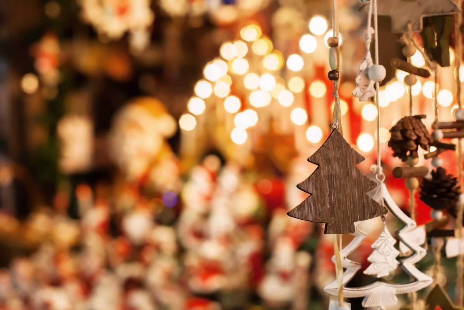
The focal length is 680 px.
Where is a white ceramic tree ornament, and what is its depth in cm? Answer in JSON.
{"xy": [362, 75], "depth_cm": 59.5}
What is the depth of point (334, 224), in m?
0.554
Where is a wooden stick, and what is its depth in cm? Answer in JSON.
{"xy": [408, 68], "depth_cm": 62.8}
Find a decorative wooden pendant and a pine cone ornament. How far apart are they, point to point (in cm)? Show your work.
Decorative wooden pendant: at (337, 189), depth ≈ 55.7 cm
Pine cone ornament: at (409, 137), depth ≈ 60.2 cm
Difference across the image ≈ 8.3 cm
Depth difference = 60.2 - 55.7 = 4.5 cm
Distance = √(difference across the image² + depth difference²) = √(8.3² + 4.5²) = 9.4 cm
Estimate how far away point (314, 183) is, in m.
0.555
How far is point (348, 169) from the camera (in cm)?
55.8
